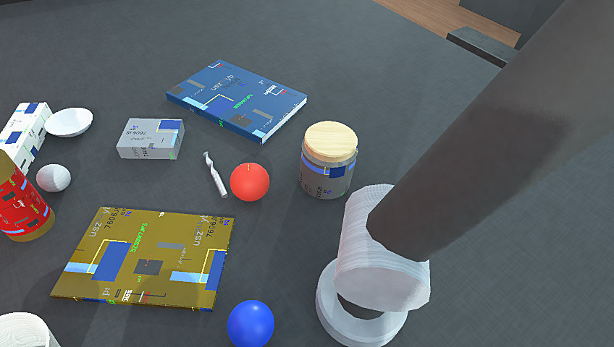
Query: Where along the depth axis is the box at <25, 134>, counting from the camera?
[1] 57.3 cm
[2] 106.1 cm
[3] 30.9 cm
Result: [1] 57.3 cm
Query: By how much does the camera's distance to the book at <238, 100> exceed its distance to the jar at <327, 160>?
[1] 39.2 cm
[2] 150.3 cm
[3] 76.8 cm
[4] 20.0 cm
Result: [4] 20.0 cm
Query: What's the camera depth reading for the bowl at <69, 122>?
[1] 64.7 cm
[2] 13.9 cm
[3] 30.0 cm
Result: [1] 64.7 cm
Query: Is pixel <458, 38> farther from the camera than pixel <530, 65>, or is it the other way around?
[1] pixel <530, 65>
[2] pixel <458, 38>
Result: [2] pixel <458, 38>
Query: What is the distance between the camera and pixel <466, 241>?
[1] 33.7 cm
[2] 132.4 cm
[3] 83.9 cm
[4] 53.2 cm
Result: [4] 53.2 cm
